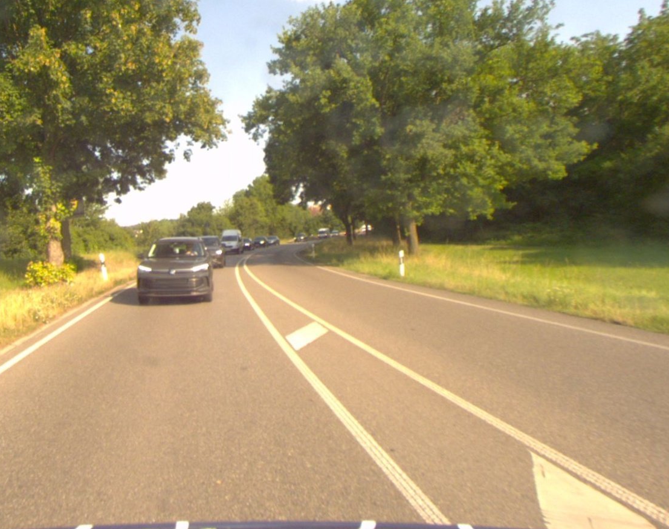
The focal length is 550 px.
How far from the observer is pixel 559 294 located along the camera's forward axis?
14.3 metres

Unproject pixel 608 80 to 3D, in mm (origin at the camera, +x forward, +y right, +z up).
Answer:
(51258, 20285, 14763)

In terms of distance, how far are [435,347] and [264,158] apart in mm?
46384

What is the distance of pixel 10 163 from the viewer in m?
17.1

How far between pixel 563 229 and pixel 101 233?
40.1 metres

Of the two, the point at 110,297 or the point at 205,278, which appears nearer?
the point at 205,278

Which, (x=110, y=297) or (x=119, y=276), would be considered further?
(x=119, y=276)

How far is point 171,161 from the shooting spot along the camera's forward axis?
66.5 ft

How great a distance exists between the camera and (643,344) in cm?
944

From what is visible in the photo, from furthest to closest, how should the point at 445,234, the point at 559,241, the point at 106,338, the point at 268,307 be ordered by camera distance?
1. the point at 445,234
2. the point at 559,241
3. the point at 268,307
4. the point at 106,338

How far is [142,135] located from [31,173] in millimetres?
3979

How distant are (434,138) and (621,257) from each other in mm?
13177

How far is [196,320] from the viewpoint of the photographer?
11.0 meters

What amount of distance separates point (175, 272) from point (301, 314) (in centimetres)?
311

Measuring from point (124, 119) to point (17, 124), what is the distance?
4.65 metres

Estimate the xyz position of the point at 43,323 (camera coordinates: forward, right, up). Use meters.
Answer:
(9.54, -5.61, -1.17)

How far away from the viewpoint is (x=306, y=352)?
8.03 meters

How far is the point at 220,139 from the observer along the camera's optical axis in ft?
62.8

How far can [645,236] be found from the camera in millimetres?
42783

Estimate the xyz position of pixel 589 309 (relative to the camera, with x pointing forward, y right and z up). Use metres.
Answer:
(12.10, 4.42, -0.82)

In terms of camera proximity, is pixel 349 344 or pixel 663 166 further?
pixel 663 166

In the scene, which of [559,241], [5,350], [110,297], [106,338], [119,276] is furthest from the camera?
[559,241]

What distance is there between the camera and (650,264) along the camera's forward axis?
30.1 metres
